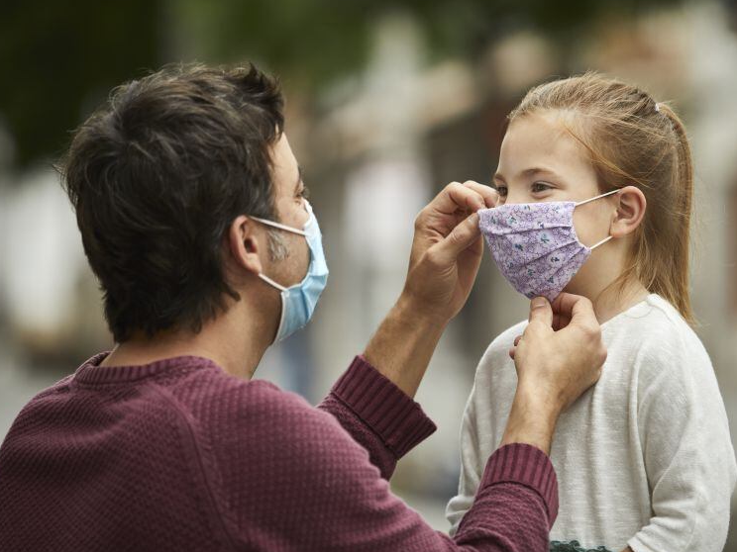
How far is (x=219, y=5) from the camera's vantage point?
983 inches

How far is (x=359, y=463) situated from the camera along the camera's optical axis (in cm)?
426

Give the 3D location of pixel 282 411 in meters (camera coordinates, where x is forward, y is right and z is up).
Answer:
(4.24, -0.13, -0.20)

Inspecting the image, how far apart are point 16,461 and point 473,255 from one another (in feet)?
3.67

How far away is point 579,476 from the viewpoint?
4650 millimetres

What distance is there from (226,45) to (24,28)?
12.3ft

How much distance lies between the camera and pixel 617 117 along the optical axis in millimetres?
4734

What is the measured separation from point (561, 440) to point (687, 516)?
42 centimetres

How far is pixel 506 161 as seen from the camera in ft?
16.0

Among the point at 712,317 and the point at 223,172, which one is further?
the point at 712,317

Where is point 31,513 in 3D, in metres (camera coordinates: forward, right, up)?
(4.42, -0.52, -0.37)

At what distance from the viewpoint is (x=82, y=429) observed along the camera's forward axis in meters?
4.44

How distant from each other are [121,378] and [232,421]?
33 cm

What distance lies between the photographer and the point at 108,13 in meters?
31.1

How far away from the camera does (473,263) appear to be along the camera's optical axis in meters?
5.34

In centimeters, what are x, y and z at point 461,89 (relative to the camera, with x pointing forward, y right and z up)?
(5831, 189, 380)

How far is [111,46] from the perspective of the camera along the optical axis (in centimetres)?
3134

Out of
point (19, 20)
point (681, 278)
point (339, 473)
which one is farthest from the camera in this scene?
point (19, 20)

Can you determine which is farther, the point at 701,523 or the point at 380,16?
the point at 380,16

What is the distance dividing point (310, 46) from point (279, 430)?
2463 centimetres

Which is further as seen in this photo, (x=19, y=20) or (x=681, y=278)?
(x=19, y=20)

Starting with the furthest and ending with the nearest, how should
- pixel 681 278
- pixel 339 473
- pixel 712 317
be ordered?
pixel 712 317, pixel 681 278, pixel 339 473

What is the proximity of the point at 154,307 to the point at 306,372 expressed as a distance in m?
20.8
